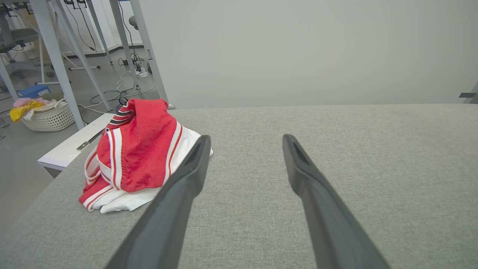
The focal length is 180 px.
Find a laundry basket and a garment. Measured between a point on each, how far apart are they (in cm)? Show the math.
Laundry basket: pixel (47, 115), depth ≈ 96.4 cm
Garment: pixel (138, 153), depth ≈ 24.2 cm
Difference across the image ≈ 92.6 cm
Depth difference = 96.4 - 24.2 = 72.2 cm
Distance = sqrt(difference across the image^2 + depth difference^2) = sqrt(92.6^2 + 72.2^2) = 117.4 cm
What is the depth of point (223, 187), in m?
0.257
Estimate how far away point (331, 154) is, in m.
0.294
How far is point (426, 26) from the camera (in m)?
0.508
